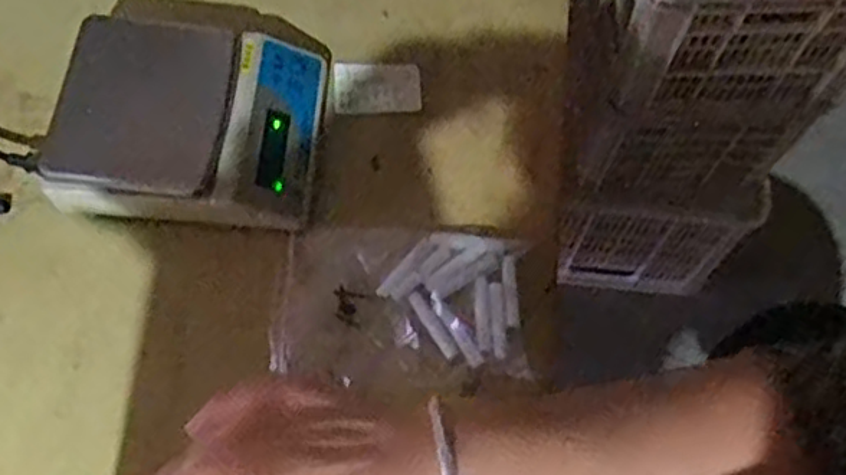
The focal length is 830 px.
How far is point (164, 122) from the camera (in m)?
0.766
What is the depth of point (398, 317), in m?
0.752
